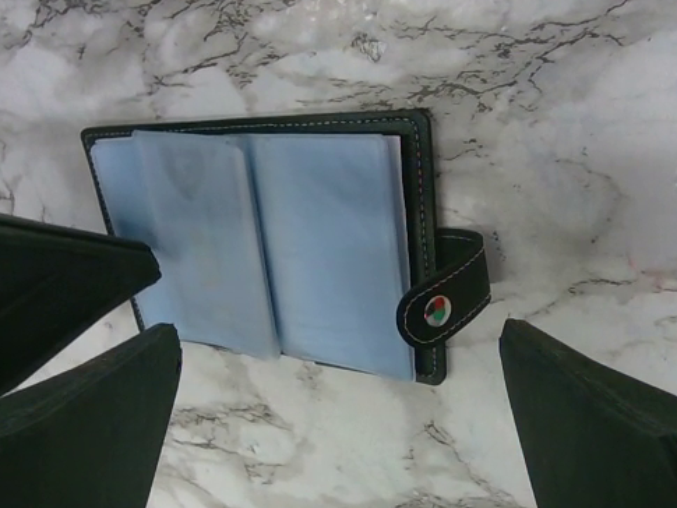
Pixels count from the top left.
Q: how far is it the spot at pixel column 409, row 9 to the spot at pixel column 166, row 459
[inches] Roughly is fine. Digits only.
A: 11
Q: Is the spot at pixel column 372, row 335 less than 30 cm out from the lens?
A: Yes
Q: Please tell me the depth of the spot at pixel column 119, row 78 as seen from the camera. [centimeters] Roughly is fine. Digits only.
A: 23
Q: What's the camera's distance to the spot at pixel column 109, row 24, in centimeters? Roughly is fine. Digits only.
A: 22
